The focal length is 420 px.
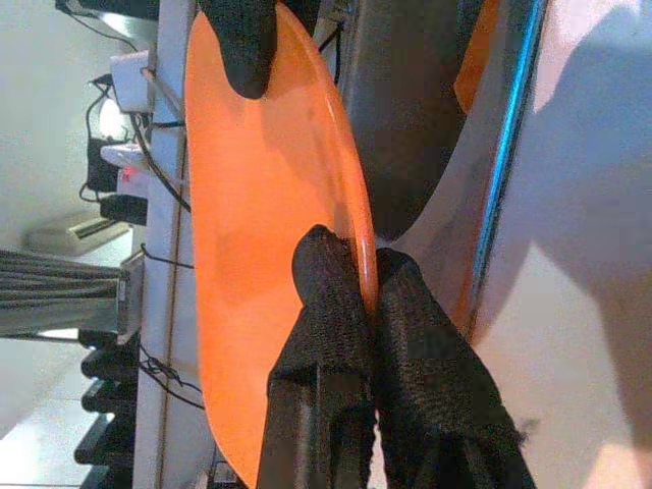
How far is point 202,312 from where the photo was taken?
10.74 inches

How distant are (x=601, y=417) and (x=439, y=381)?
0.197 feet

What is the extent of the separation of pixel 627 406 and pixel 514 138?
0.258 feet

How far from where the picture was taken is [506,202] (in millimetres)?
128

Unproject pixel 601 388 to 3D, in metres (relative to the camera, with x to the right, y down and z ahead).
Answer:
(0.064, 0.033, 0.095)

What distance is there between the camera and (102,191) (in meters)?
0.622

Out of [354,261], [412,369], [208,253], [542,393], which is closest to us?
[412,369]

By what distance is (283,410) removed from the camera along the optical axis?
0.206ft

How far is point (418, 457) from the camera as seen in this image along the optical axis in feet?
0.196

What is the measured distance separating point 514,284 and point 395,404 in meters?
0.076

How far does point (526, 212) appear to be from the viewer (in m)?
0.120

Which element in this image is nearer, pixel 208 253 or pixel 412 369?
pixel 412 369

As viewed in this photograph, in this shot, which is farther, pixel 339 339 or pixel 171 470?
pixel 171 470

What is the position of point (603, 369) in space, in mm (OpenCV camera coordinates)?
(65, 28, 95)

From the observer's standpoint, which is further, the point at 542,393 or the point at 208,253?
the point at 208,253

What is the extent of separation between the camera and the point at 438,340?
0.068 m

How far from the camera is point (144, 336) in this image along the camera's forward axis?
61.8 centimetres

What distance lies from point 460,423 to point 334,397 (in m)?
0.019

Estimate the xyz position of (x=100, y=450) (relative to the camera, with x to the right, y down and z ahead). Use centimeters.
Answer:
(-40.7, 35.8, 71.9)

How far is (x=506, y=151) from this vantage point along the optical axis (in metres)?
0.129

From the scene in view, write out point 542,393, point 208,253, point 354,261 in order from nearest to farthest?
point 354,261 → point 542,393 → point 208,253

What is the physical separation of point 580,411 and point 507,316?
33mm
